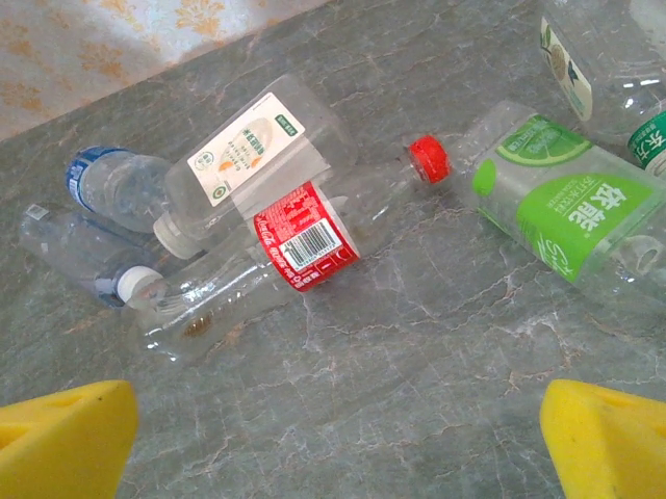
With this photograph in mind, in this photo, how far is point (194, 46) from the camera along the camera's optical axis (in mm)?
476

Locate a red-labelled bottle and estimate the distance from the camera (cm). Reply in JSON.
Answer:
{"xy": [302, 244], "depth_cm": 24.5}

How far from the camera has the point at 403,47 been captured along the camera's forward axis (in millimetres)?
361

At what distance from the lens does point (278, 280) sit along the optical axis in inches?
10.05

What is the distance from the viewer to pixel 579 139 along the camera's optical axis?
0.694 ft

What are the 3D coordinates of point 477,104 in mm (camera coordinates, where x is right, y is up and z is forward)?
(106, 108, 308)

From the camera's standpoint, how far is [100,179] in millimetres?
330

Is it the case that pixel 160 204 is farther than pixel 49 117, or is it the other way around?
pixel 49 117

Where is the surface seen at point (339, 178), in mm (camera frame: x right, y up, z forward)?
(2, 43, 259)

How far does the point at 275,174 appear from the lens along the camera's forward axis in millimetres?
286

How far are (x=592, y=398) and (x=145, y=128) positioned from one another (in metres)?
0.49

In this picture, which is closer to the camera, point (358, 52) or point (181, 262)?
point (181, 262)

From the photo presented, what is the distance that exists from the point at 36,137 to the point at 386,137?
0.50 m

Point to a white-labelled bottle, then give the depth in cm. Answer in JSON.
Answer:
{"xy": [255, 146], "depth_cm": 30.3}

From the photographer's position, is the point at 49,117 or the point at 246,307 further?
the point at 49,117

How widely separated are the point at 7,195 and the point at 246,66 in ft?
1.16

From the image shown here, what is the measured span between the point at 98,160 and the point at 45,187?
0.19 m

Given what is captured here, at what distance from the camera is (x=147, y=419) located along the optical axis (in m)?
0.30

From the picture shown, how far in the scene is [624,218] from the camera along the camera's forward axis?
0.18 meters
